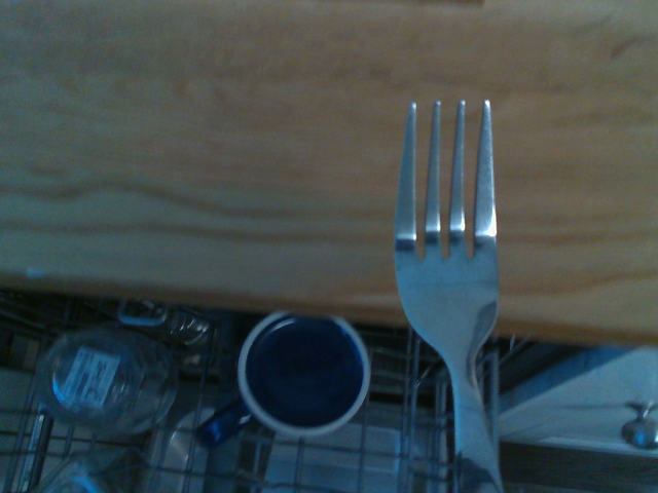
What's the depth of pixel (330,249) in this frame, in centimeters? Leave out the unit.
24.9
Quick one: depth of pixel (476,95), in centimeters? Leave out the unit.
26.8
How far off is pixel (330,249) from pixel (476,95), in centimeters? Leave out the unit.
9.3
